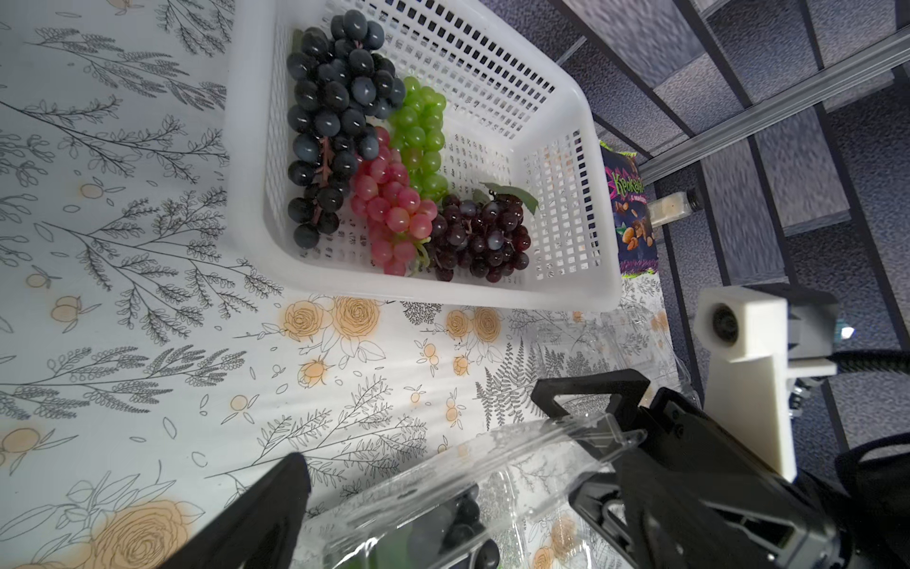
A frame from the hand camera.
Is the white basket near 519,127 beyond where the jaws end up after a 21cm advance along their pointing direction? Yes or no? Yes.
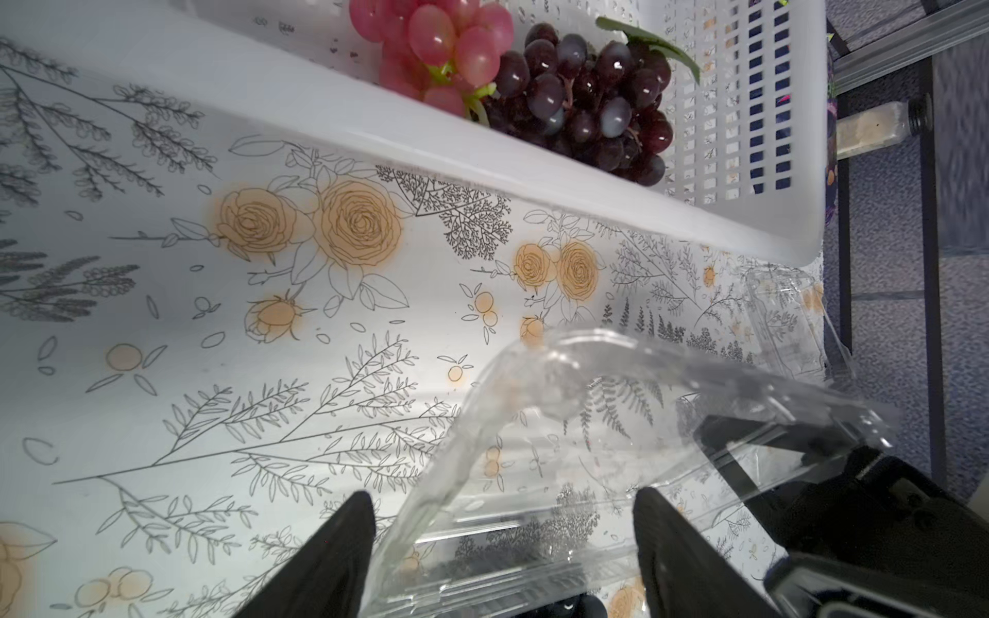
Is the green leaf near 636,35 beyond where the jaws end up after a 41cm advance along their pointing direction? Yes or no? No.
